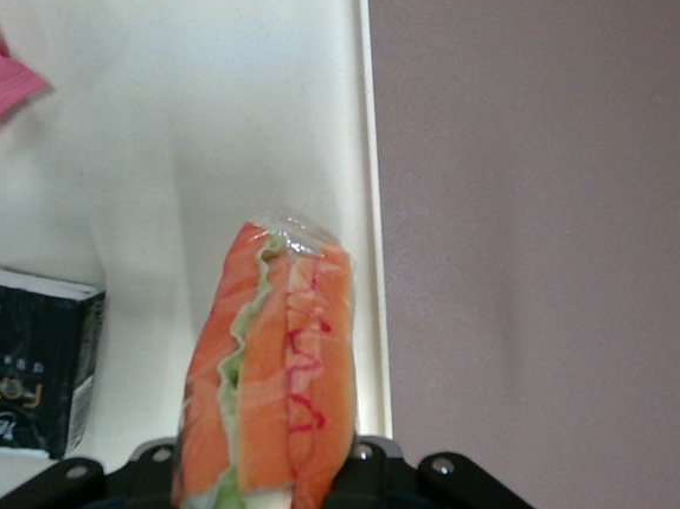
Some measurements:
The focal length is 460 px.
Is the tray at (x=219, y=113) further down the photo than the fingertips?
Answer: No.
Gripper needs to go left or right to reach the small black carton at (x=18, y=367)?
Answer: Left.
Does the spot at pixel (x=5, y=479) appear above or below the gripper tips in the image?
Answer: Below.
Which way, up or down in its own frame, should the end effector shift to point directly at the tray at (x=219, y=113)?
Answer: Up.
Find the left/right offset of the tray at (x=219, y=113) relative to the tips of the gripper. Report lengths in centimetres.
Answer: Left 2.8 cm.
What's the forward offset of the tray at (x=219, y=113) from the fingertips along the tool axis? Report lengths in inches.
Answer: ~2.2 in.
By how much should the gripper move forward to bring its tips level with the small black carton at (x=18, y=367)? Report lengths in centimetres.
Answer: ~2.6 cm.
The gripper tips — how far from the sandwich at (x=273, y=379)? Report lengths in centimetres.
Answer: ~4.9 cm.
